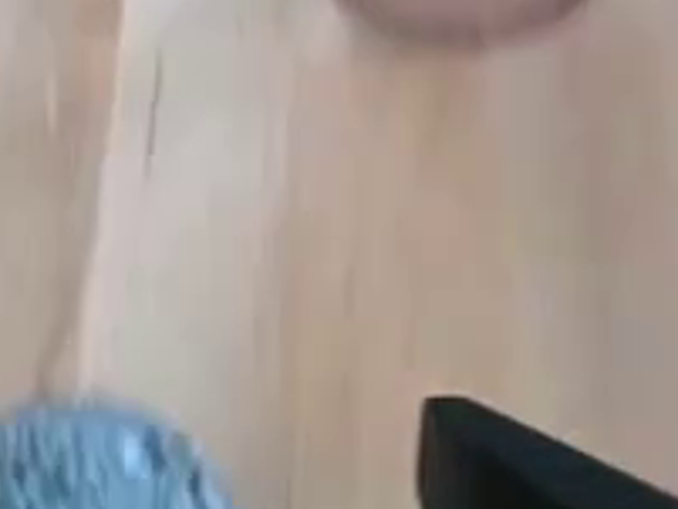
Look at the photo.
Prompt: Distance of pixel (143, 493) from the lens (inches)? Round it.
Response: About 7 in from the camera.

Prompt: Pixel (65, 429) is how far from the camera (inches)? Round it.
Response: 7 in or so.

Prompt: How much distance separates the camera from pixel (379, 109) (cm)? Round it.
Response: Maybe 27 cm.

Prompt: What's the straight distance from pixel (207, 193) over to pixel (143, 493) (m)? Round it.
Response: I'd say 0.09 m.

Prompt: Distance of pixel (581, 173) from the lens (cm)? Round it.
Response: About 25 cm.

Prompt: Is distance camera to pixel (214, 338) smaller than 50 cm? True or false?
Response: True.

